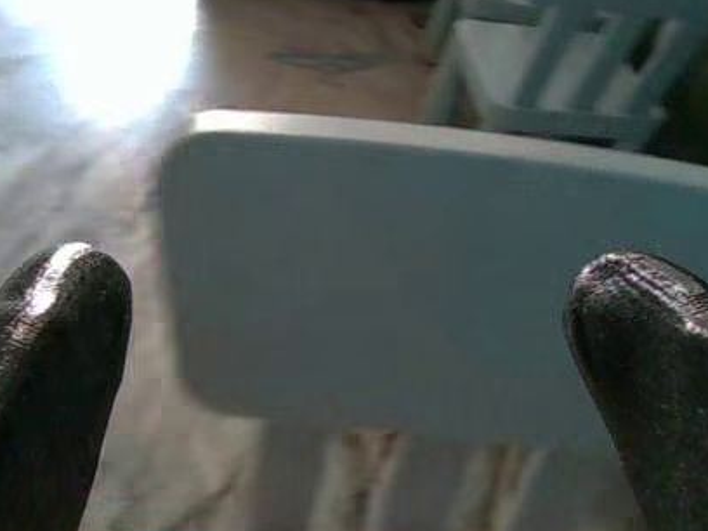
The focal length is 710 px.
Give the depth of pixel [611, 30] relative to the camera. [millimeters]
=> 981mm.
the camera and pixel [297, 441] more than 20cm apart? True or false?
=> True.
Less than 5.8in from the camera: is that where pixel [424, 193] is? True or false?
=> False.
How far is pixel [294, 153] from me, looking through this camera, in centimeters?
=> 33.6cm.
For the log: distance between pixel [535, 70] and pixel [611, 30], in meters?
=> 0.111m.
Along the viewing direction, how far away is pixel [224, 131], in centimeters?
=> 33.1cm.
